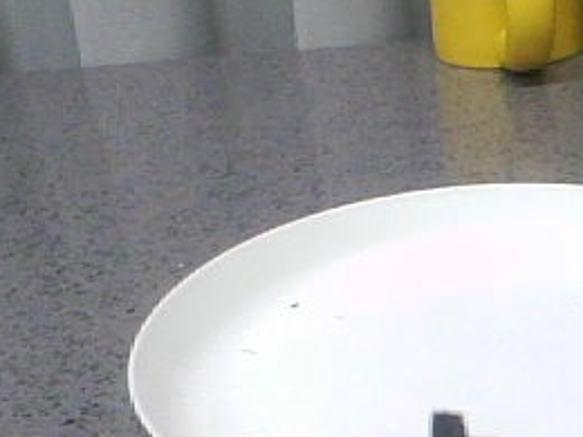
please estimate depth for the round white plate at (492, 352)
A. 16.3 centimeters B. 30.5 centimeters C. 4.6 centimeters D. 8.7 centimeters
B
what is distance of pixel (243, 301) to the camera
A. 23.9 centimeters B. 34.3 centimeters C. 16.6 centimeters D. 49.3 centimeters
B
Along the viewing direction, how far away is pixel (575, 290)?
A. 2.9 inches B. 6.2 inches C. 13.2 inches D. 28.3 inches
C
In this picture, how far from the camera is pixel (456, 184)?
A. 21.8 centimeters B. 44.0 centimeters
B
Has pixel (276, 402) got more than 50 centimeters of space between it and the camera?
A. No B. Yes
A
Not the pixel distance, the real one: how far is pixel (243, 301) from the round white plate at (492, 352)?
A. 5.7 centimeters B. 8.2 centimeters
B
